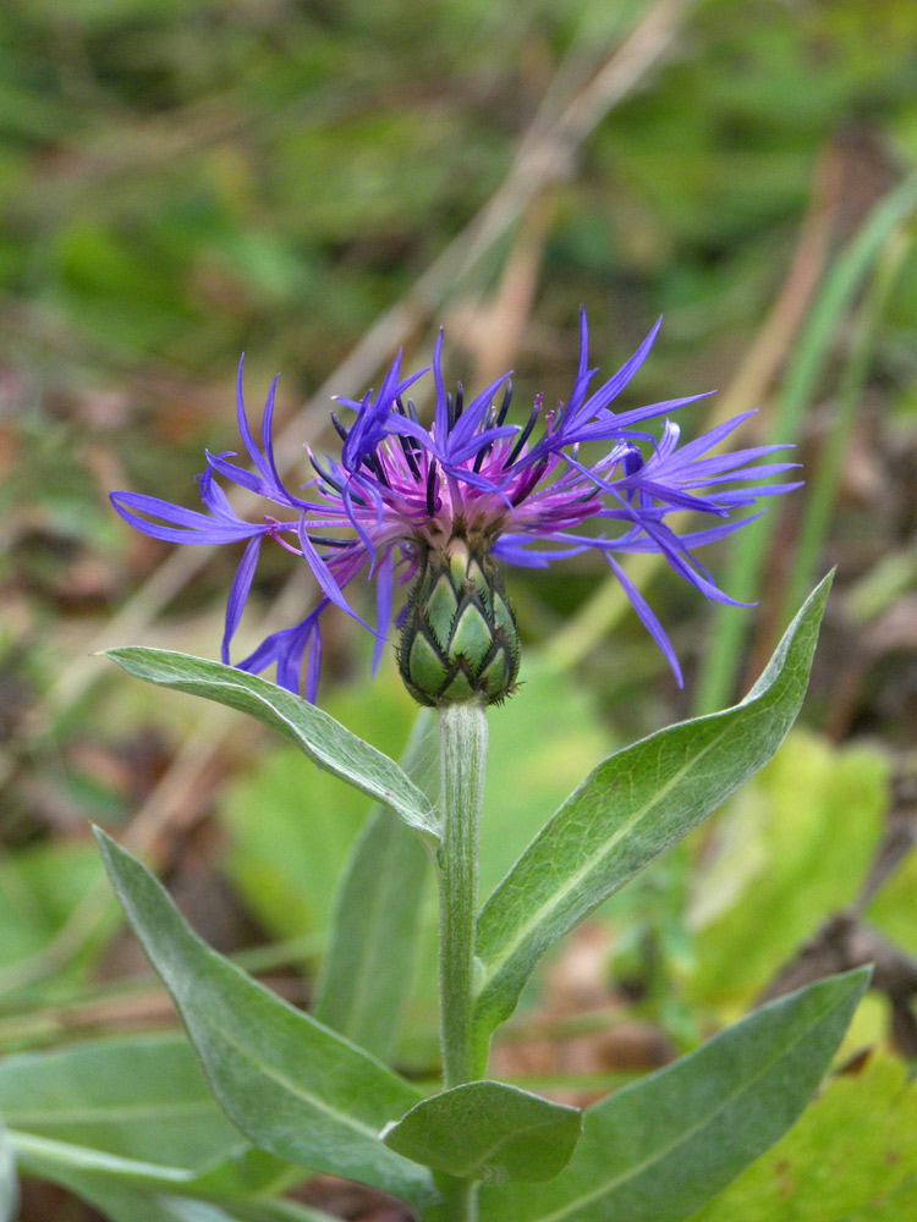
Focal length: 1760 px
The real-world width of the flower bud is close to 0.010 m.
The estimate for the length of the purple petal seen at (x=647, y=618) is 0.014 m.
At full length, the flower bud measures close to 0.015 m.
